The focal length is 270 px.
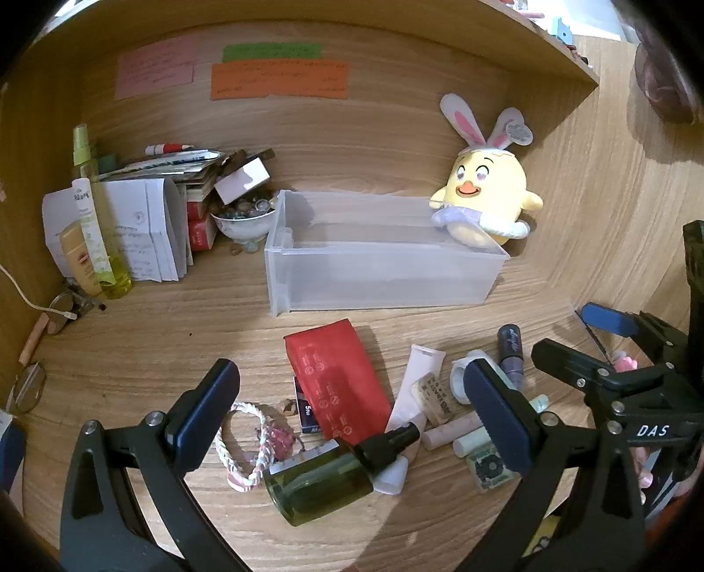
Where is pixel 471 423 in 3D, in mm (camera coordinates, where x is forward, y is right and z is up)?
(172, 92, -106)

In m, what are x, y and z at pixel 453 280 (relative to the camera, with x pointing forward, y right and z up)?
(0.279, 0.110, 0.004)

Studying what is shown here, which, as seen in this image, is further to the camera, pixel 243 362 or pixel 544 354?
pixel 243 362

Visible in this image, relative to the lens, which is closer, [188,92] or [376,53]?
[188,92]

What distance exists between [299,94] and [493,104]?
1.210ft

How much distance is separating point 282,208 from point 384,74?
28.4cm

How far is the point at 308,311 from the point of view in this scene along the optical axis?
27.9cm

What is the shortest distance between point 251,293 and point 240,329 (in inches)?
2.23

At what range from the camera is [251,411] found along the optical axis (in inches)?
6.92

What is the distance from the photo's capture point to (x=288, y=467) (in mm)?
118

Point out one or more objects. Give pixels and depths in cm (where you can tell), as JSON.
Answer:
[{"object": "red pouch", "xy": [337, 381], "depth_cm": 18.8}, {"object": "braided bracelet", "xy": [244, 445]}, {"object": "white tube", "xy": [414, 396], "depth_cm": 18.9}, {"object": "green spray bottle", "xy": [326, 480], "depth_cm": 11.1}]

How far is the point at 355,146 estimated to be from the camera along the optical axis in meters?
0.41

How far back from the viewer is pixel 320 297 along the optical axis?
266 mm

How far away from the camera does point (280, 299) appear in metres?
0.26

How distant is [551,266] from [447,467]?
1.252ft

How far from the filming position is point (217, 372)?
0.290ft

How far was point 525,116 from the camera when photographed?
352mm

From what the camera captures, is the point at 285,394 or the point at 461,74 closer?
the point at 285,394
